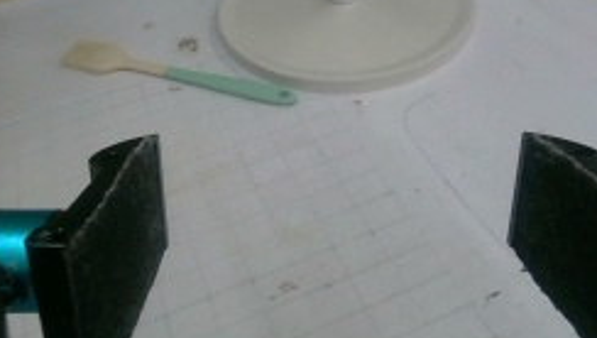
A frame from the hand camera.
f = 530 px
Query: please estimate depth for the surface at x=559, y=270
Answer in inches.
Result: About 3.6 inches
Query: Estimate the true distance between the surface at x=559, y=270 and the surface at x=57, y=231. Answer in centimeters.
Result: About 8.0 centimeters
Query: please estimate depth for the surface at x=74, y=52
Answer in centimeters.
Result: About 43.3 centimeters
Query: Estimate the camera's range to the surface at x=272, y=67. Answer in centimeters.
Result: About 38.6 centimeters
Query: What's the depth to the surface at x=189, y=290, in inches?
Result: About 11.1 inches
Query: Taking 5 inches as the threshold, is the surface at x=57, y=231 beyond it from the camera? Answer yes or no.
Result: No
